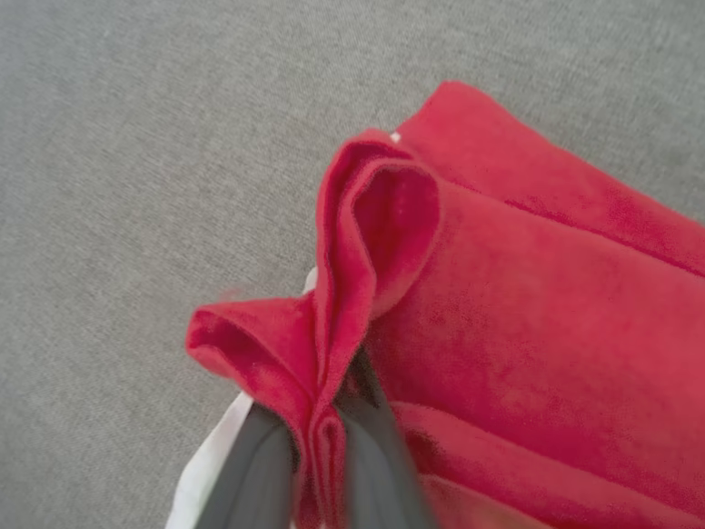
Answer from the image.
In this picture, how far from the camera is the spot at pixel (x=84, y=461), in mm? It's roughly 150 mm from the lens.
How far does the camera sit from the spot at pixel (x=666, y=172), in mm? It's about 128 mm away.
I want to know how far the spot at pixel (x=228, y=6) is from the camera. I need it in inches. Estimated at 7.3 in.
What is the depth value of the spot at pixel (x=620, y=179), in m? Depth: 0.130 m.
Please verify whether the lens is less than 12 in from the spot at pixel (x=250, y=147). yes
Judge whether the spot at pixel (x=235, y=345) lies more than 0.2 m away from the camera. no
